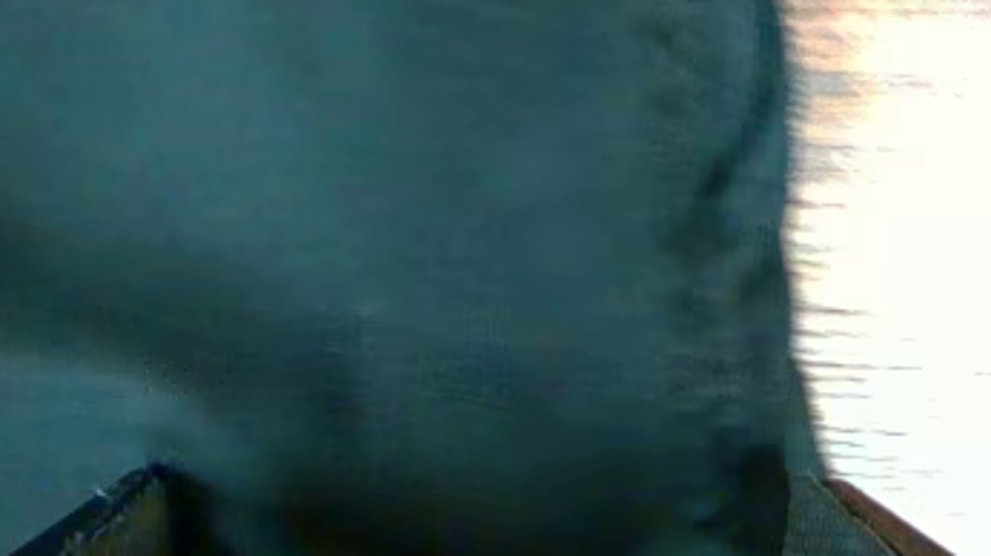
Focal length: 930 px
Operator: For a student exercise: find the displacement, in the gripper frame, from the fingertips to the deep blue garment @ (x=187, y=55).
(1) right 38 millimetres, up 38 millimetres, forward 37 millimetres
(2) left 38 millimetres, up 38 millimetres, forward 37 millimetres
(3) right 38 millimetres, down 38 millimetres, forward 37 millimetres
(4) left 38 millimetres, down 38 millimetres, forward 37 millimetres
Robot: (2)
